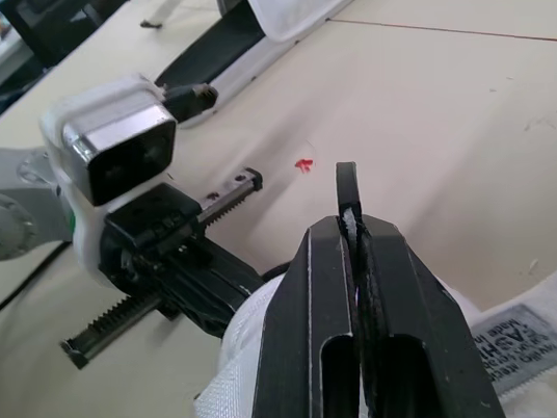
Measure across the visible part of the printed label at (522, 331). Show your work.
Real size: about 1.5 cm
Edges: (511, 308), (542, 371)
Size in pixels = sqrt((542 - 511)^2 + (371 - 308)^2) = 70 px
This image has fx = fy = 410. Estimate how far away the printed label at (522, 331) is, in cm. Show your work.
Depth = focal length * real size / size in pixels = 410 * 1.5 / 70 = 8.8 cm
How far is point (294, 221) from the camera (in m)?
0.236
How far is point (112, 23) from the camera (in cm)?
65.8
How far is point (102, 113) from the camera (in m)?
0.165
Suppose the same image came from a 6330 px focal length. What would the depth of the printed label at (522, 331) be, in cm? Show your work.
Depth = focal length * real size / size in pixels = 6330 * 1.5 / 70 = 135.6 cm
